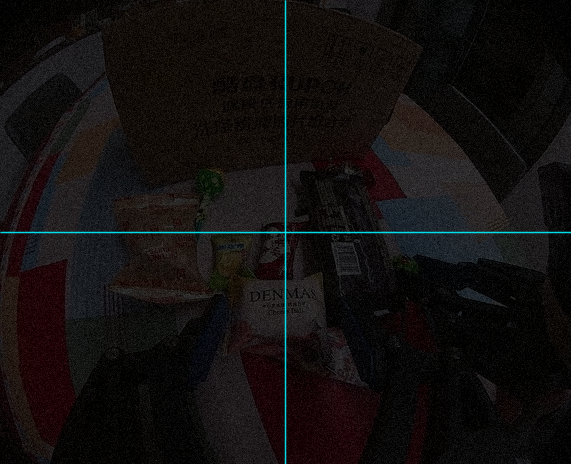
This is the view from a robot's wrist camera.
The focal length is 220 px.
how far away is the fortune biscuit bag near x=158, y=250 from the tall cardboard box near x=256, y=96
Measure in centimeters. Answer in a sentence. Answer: distance from the tall cardboard box near x=256, y=96 to the fortune biscuit bag near x=158, y=250 is roughly 11.8 centimeters
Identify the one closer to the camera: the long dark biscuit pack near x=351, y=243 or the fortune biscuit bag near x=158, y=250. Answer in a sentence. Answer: Between the long dark biscuit pack near x=351, y=243 and the fortune biscuit bag near x=158, y=250, the one closer to the camera is the fortune biscuit bag.
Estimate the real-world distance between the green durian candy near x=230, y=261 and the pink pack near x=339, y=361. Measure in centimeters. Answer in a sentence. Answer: As the crow flies, the green durian candy near x=230, y=261 to the pink pack near x=339, y=361 is 9.4 centimeters.
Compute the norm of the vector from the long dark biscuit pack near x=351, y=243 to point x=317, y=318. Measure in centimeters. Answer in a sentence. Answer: The real-world distance between the long dark biscuit pack near x=351, y=243 and point x=317, y=318 is approximately 6.0 centimeters.
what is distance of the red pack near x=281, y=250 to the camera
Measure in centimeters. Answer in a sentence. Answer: The camera is separated from the red pack near x=281, y=250 by 14.1 centimeters.
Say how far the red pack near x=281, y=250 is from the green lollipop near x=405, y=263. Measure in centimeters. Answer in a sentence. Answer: The red pack near x=281, y=250 and the green lollipop near x=405, y=263 sit about 9.3 centimeters from each other.
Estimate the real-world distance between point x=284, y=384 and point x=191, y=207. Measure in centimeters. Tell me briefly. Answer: Going straight from point x=284, y=384 to point x=191, y=207 covers 13.7 centimeters.
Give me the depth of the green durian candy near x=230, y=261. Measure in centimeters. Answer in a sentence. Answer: Looking through the camera, the green durian candy near x=230, y=261 is about 13.7 centimeters away.
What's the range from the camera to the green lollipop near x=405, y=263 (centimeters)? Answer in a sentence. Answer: The green lollipop near x=405, y=263 appears at a camera distance of 14.6 centimeters.
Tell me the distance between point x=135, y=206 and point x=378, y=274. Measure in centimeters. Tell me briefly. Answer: The 3D distance between point x=135, y=206 and point x=378, y=274 comes to 16.8 centimeters.
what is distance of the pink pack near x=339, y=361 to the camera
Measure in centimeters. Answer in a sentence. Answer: The camera is separated from the pink pack near x=339, y=361 by 11.9 centimeters.
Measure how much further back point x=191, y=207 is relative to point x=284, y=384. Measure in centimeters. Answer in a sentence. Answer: Subtracting the depth of point x=284, y=384 from that of point x=191, y=207 gives 3.1 centimeters.
